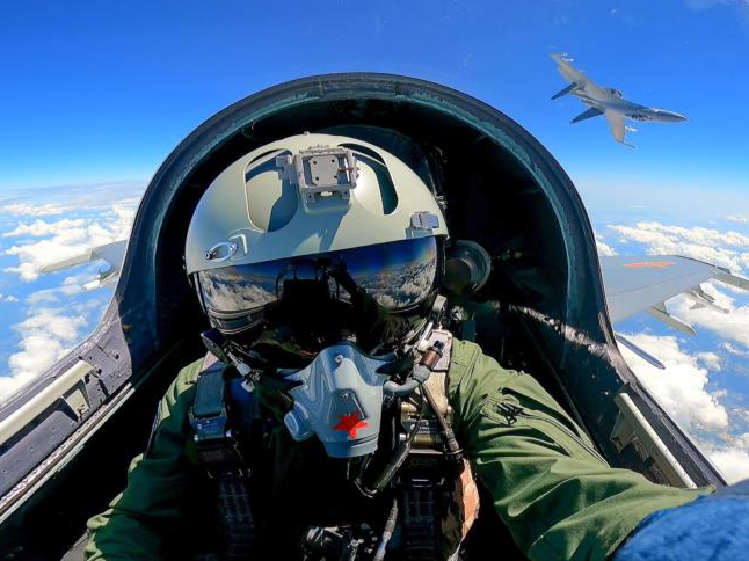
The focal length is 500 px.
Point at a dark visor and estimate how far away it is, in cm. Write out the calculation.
Location: (327, 294)
Edge pixels: (204, 306), (436, 283)
Size in pixels = √((436 − 204)² + (306 − 283)²) = 233 px
Physical size ≈ 23.3 cm
Depth = focal length × physical size / size in pixels = 500 × 23.3 / 233 = 50.0 cm
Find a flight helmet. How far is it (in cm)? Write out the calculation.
Location: (317, 249)
Edge pixels: (184, 261), (446, 235)
Size in pixels = √((446 − 184)² + (261 − 235)²) = 263 px
Physical size ≈ 26.6 cm
Depth = focal length × physical size / size in pixels = 500 × 26.6 / 263 = 50.6 cm
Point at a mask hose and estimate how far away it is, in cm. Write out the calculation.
Location: (391, 464)
Edge pixels: (366, 496), (426, 400)
Size in pixels = √((426 − 366)² + (496 − 400)²) = 113 px
Physical size ≈ 11.6 cm
Depth = focal length × physical size / size in pixels = 500 × 11.6 / 113 = 51.3 cm
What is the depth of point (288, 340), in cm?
50.4
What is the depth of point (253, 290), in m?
0.50
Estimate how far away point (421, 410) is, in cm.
52.9
